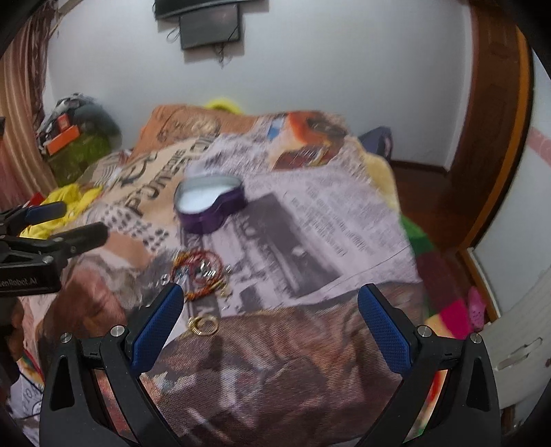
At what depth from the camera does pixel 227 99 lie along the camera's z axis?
1259 millimetres

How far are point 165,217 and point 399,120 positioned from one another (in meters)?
1.762

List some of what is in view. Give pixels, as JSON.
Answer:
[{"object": "wall TV", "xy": [210, 24]}, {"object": "gold ring", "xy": [203, 325]}]

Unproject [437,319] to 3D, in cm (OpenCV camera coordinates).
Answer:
(16.9, 9.3, 14.7)

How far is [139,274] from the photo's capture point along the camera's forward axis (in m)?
0.195

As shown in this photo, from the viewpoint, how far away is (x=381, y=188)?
45.7cm

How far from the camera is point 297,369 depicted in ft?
0.418

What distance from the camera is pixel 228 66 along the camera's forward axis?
1.089 m

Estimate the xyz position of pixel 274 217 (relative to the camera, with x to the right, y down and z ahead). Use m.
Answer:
(0.007, -0.013, 0.265)

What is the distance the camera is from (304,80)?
1158 millimetres

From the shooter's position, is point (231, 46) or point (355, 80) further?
point (355, 80)

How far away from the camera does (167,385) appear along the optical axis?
0.358 ft

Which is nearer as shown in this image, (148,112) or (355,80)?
(355,80)

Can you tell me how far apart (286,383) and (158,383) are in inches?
3.72

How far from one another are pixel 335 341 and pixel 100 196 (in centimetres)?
46.1

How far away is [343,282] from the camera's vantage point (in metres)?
0.180

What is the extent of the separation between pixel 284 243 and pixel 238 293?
75 mm

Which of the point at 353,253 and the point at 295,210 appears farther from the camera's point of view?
the point at 295,210
